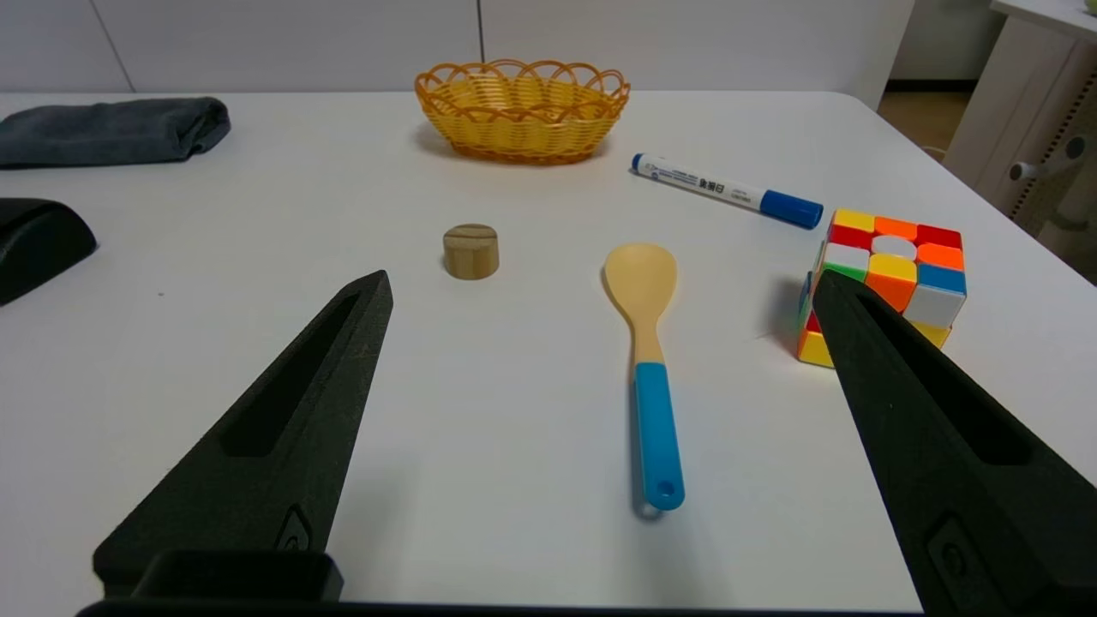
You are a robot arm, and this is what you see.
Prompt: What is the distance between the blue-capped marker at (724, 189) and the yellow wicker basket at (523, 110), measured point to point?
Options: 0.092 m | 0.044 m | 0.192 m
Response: 0.192 m

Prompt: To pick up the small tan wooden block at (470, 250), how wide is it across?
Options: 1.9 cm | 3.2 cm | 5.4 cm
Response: 3.2 cm

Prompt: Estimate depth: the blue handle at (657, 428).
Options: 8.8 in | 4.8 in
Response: 8.8 in

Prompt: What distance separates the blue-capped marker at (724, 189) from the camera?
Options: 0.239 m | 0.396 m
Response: 0.396 m

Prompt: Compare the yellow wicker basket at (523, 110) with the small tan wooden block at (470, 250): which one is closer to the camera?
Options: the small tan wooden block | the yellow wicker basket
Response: the small tan wooden block

